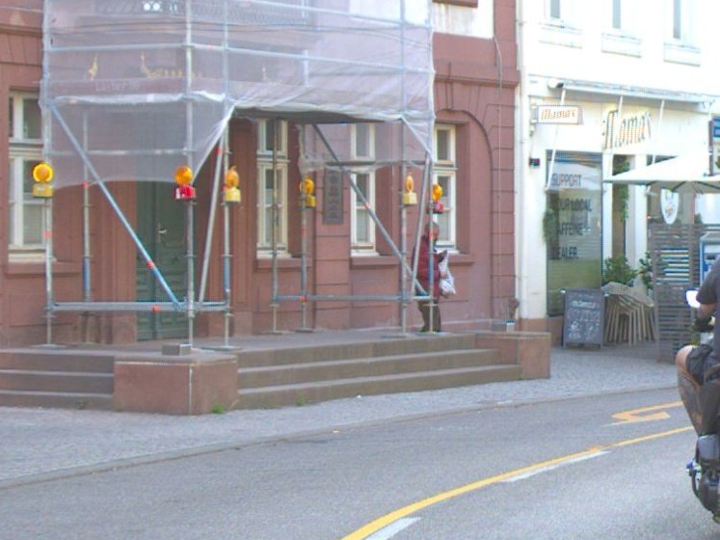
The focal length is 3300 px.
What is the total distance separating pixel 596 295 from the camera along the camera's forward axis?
4577 centimetres

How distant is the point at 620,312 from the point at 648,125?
3650mm

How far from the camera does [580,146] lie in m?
45.5

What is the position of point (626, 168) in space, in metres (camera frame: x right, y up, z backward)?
(3.81, 1.45, -47.05)

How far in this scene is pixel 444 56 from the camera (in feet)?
120

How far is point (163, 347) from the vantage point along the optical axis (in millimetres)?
33808

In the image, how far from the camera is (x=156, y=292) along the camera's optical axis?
34.0 metres

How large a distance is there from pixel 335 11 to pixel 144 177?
2.60 m

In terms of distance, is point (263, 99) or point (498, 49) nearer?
point (263, 99)

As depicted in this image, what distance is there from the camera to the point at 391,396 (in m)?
33.4

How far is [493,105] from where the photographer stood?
4251 cm

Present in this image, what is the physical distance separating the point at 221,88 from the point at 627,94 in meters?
15.2

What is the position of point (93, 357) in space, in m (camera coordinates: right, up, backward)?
(-2.53, -0.82, -31.57)

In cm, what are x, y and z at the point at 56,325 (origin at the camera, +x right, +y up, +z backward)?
(-297, -54, -3260)

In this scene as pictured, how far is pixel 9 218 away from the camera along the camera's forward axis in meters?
31.8

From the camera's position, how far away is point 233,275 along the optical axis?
118 feet

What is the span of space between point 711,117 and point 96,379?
68.2ft

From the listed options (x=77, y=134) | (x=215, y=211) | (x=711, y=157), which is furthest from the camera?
(x=711, y=157)

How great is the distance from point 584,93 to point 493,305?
4.18m

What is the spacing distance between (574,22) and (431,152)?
526cm

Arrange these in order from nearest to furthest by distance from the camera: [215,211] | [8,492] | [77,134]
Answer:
[8,492] → [77,134] → [215,211]

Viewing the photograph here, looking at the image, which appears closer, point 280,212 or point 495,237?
point 280,212
